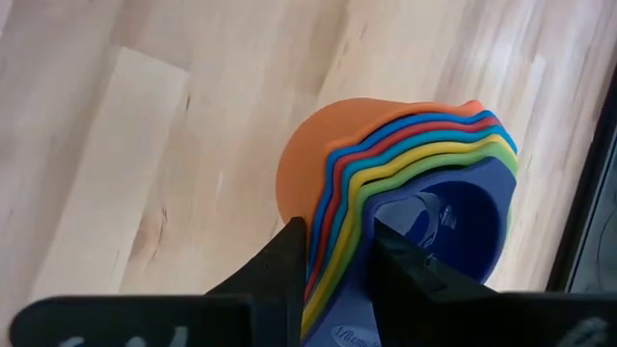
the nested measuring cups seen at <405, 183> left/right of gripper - right
